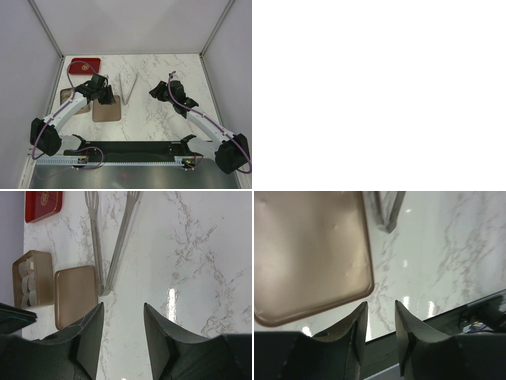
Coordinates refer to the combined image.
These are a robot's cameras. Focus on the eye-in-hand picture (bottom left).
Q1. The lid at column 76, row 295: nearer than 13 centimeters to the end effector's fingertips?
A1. no

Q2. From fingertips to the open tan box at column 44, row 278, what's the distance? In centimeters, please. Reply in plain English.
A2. Distance from the claw tips to the open tan box at column 44, row 278 is estimated at 42.9 centimeters.

